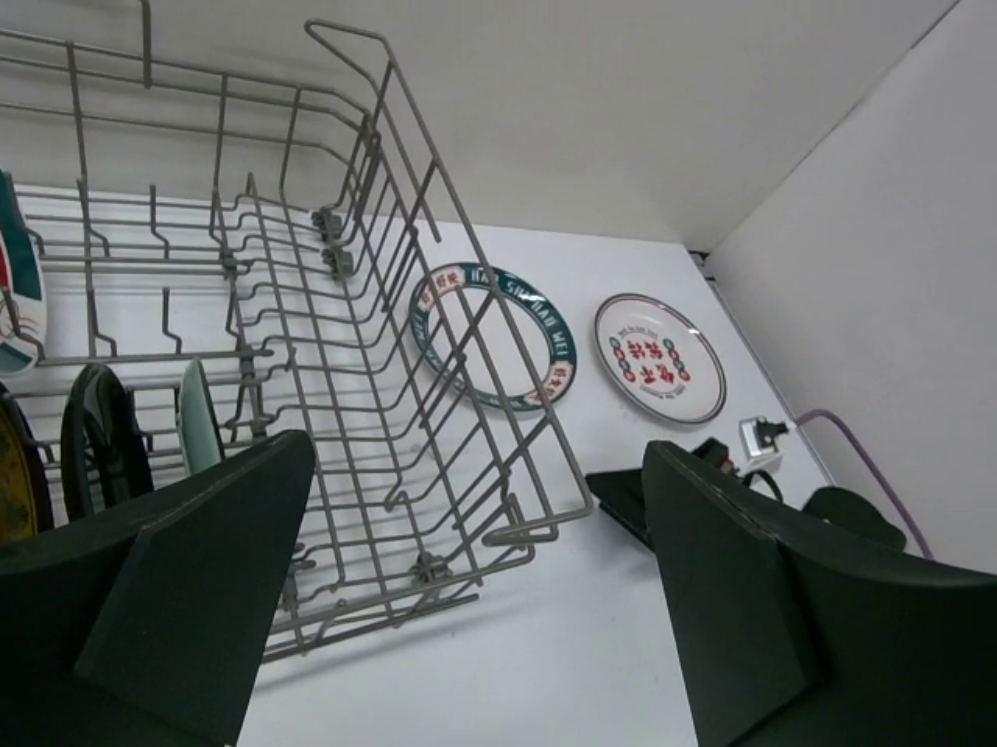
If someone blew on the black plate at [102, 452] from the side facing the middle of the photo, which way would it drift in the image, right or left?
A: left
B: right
A
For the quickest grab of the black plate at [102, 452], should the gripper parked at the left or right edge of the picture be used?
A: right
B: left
B
